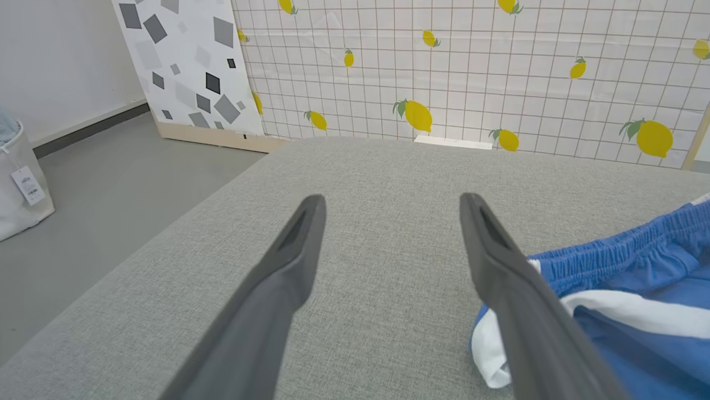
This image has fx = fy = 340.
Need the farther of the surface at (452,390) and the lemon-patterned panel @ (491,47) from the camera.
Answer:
the lemon-patterned panel @ (491,47)
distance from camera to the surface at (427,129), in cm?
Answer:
99.0 cm
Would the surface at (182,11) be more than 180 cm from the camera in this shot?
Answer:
no
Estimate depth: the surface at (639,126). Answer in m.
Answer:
0.756 m
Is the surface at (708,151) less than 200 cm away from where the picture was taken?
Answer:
yes
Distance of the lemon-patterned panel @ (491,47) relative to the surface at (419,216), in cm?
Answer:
67.3 cm
